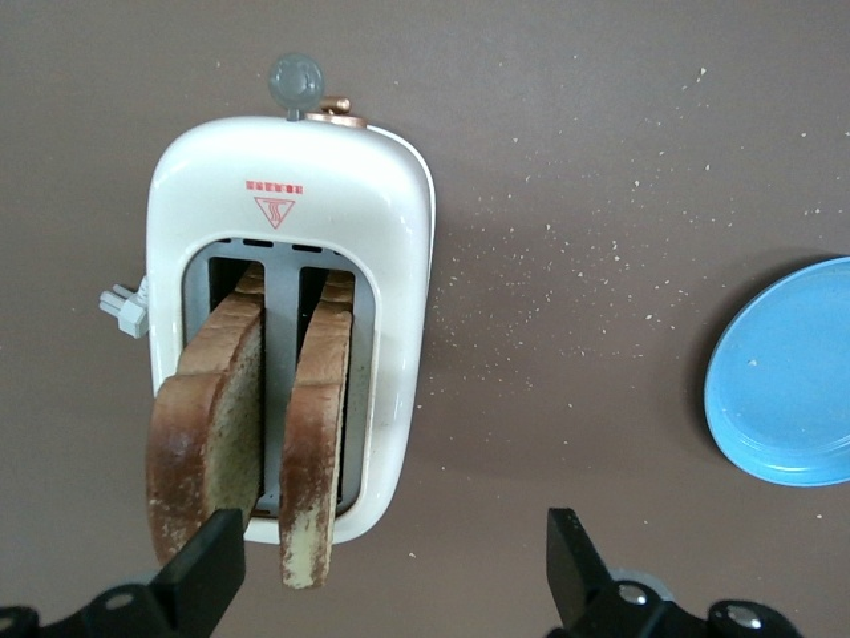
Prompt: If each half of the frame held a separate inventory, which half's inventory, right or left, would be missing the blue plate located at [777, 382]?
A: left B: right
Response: A: left

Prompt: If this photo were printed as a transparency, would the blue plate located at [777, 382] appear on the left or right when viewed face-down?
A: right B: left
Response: B: left

